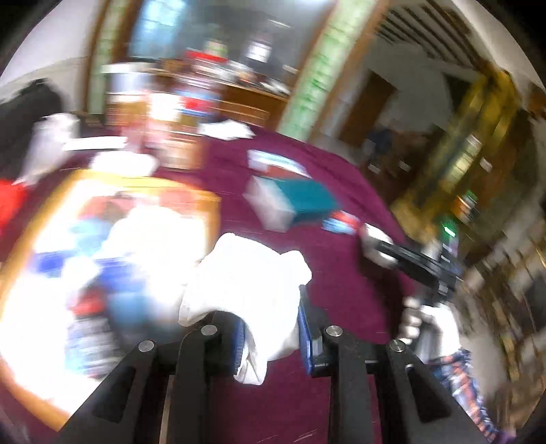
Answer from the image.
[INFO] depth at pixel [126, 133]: 13 inches
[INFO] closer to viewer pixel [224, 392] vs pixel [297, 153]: pixel [224, 392]
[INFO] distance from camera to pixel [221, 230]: 12 inches
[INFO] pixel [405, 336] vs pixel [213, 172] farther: pixel [213, 172]
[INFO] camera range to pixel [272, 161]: 21 inches
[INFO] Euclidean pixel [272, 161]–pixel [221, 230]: 12 inches
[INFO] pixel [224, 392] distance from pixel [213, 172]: 15 inches
